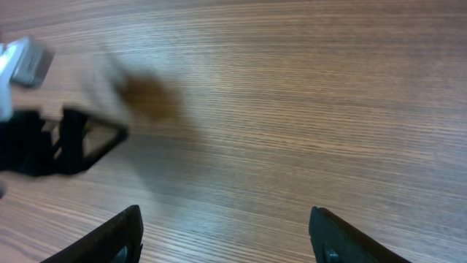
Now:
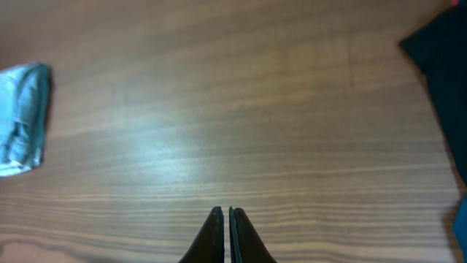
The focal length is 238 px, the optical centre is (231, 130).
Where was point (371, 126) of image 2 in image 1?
out of view
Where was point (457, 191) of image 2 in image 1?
out of view
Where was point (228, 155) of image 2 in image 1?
[278, 217]
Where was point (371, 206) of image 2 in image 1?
out of view
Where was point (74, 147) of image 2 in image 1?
hidden
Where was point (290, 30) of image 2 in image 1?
[448, 18]
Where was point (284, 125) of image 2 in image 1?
[380, 198]
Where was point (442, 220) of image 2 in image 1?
out of view
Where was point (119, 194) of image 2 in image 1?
hidden
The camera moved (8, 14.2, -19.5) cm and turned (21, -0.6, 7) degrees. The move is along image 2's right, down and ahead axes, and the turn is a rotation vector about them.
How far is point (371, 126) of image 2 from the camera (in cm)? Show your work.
In image 1: out of view, so can't triangulate
Depth ≈ 35.6 cm
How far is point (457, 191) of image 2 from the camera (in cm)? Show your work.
In image 1: out of view, so can't triangulate
Depth ≈ 30.9 cm
